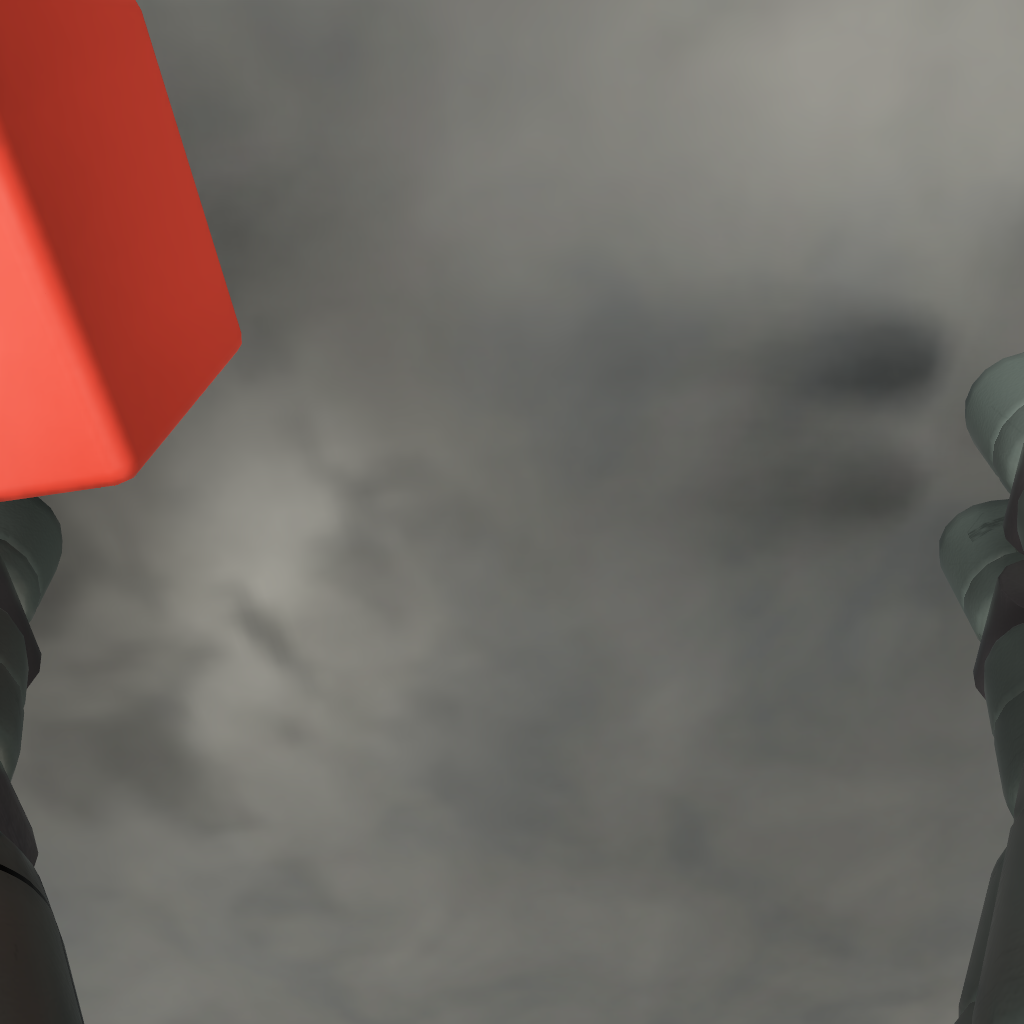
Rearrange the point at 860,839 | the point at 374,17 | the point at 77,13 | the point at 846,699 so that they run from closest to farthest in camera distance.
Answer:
the point at 77,13 → the point at 374,17 → the point at 846,699 → the point at 860,839

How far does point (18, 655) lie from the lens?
10.1 centimetres

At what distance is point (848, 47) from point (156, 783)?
18.4 cm

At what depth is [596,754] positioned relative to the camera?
18.2 cm

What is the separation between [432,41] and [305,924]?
7.48 inches

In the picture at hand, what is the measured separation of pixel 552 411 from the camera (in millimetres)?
144

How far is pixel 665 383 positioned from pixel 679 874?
0.398 feet

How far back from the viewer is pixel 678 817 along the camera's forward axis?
19.2 cm

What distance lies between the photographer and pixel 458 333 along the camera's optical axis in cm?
13.8

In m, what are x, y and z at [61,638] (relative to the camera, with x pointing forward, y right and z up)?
(0.165, -0.086, -0.024)

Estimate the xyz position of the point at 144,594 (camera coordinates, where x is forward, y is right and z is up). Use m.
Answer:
(0.161, -0.068, -0.015)

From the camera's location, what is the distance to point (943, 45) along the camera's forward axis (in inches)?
4.69

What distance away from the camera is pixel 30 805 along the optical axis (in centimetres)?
18.7

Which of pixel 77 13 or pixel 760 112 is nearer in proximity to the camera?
pixel 77 13

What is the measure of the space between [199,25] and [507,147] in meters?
0.04

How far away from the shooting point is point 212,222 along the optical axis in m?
0.13

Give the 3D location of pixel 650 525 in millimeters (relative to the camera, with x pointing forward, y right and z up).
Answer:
(155, 25, -2)

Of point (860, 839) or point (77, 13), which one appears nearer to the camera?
point (77, 13)

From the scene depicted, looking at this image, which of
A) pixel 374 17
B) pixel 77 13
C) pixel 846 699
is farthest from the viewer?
pixel 846 699

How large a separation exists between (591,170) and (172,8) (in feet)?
0.20

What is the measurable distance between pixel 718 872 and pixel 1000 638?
0.12 meters

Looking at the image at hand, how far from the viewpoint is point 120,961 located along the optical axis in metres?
0.21

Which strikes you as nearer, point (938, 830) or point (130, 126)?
point (130, 126)
